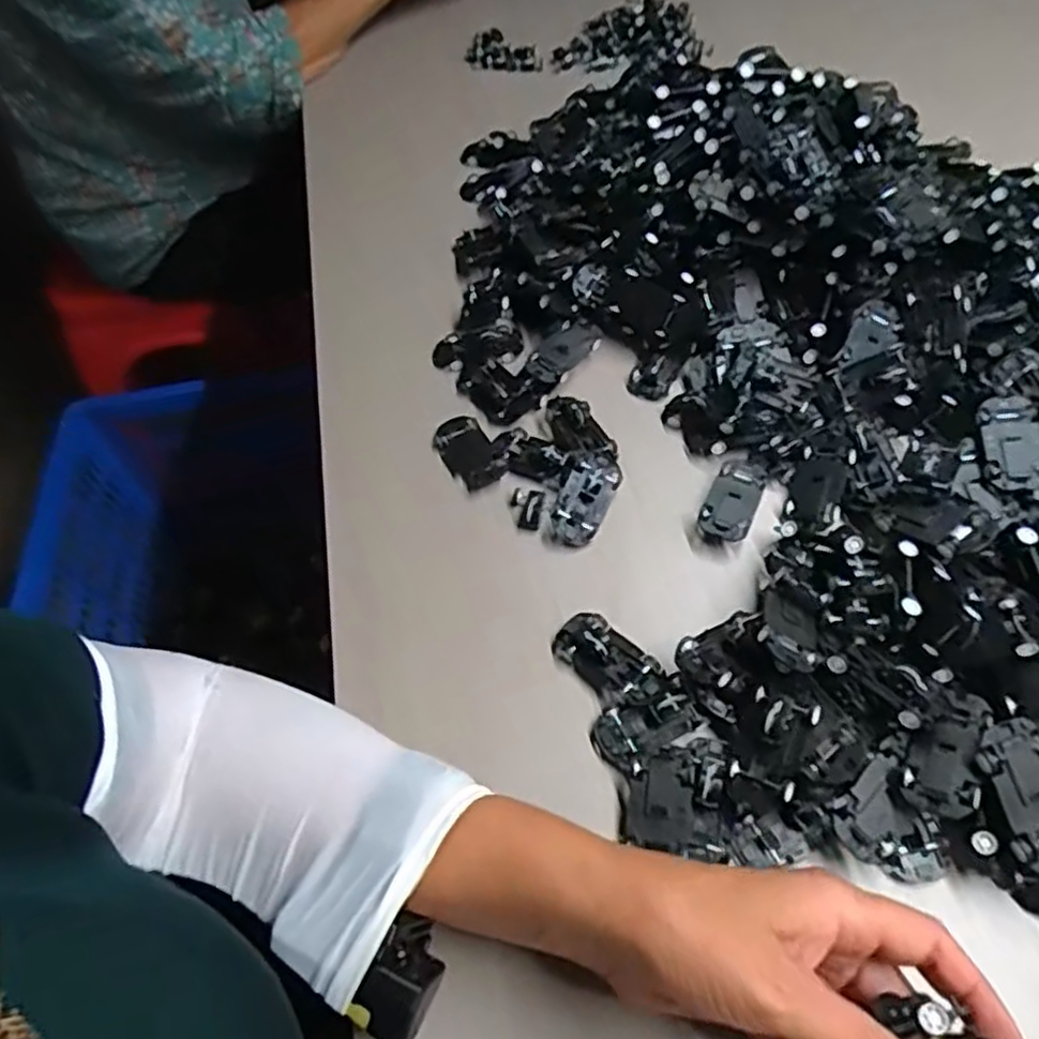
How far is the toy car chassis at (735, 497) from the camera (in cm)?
46.1
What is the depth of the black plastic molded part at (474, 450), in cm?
50.7
